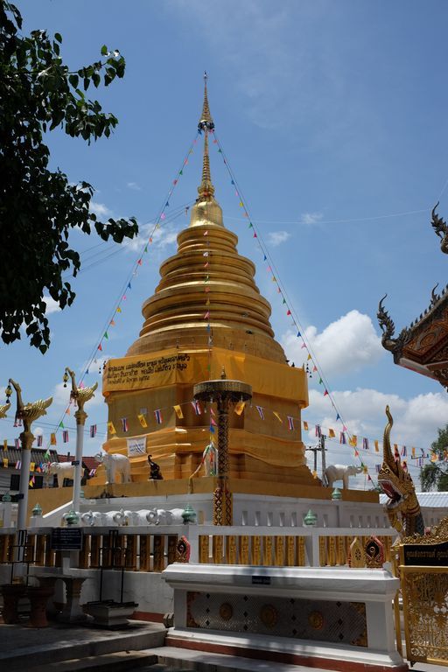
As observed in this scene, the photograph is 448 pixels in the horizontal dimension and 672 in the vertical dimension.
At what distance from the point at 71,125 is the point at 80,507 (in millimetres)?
11423

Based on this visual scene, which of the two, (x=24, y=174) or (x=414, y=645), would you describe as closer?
(x=414, y=645)

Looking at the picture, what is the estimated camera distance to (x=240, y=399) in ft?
50.0

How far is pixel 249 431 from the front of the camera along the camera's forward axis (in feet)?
67.9

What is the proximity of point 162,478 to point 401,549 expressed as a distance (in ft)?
38.3

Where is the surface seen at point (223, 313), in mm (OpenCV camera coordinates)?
(-16, -798, 23109)

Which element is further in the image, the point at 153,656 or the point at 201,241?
the point at 201,241

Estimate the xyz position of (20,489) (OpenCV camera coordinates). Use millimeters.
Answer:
(-4210, 3178, 13367)

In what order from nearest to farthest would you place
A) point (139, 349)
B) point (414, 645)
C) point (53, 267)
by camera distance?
point (414, 645)
point (53, 267)
point (139, 349)

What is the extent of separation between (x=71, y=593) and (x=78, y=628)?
2.28 feet

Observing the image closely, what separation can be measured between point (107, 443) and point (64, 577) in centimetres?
1266

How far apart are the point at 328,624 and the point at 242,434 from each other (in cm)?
1306

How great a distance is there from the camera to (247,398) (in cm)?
1524

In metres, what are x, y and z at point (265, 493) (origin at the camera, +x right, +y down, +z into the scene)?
(1.05, 3.96, 16.30)

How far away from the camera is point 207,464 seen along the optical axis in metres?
16.7

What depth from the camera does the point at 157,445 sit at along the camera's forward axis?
20406 millimetres

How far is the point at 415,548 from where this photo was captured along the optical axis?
23.3 ft

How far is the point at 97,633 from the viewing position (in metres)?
8.67

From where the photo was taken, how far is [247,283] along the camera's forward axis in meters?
25.2

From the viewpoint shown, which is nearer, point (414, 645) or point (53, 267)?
point (414, 645)

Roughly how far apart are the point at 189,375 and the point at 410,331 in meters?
11.8

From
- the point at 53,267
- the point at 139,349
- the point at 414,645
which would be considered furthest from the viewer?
the point at 139,349

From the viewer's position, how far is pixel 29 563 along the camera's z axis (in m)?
11.1
